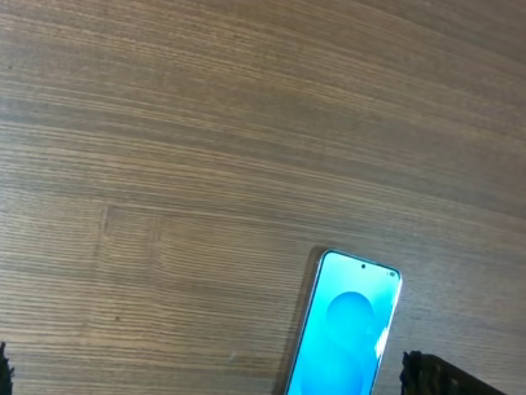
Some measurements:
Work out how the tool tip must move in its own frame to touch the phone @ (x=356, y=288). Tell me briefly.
Go 107 mm right, 109 mm down and 193 mm forward.
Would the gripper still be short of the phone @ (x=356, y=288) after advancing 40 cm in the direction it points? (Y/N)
N
